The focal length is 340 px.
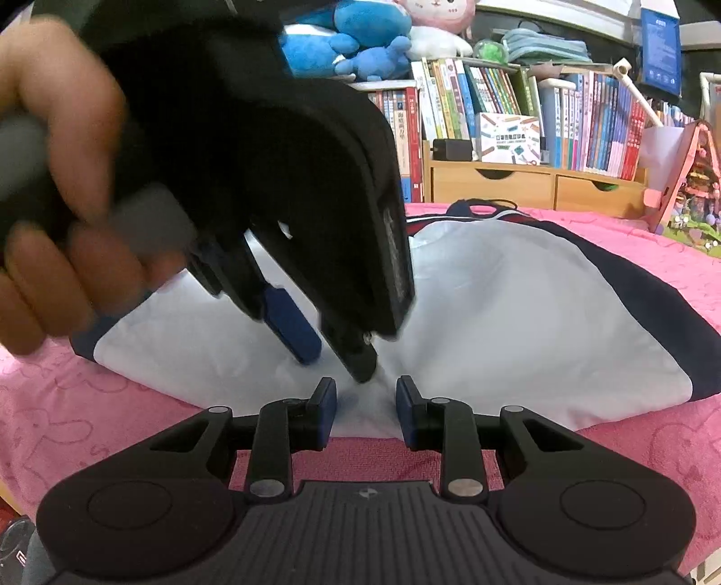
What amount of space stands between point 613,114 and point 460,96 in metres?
0.332

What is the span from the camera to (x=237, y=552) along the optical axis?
0.039 metres

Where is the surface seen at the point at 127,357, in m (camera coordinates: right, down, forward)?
(-0.156, 0.029, 0.179)

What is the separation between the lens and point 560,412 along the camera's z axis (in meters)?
0.136

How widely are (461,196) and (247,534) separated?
588 mm

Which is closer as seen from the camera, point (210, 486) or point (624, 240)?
point (210, 486)

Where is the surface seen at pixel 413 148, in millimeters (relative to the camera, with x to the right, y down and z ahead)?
(80, -285, 537)

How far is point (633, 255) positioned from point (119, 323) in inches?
22.31

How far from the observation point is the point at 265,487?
56 millimetres

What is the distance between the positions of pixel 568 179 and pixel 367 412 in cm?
58.6

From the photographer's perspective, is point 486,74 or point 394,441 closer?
point 394,441

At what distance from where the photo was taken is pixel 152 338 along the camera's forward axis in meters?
0.189

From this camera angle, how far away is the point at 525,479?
0.182 ft

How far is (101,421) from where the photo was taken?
0.149 m

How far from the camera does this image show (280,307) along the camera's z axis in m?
0.158

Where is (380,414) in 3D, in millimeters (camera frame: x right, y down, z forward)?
(6, 46, 149)

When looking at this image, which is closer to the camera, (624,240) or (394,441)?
(394,441)

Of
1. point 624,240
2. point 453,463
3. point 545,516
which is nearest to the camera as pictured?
point 545,516

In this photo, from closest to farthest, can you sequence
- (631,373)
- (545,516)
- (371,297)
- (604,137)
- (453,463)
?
(545,516) → (453,463) → (371,297) → (631,373) → (604,137)

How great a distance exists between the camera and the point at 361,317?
0.368ft

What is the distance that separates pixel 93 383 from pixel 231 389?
0.125 m

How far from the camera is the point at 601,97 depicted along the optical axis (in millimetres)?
449

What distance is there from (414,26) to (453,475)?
0.739m
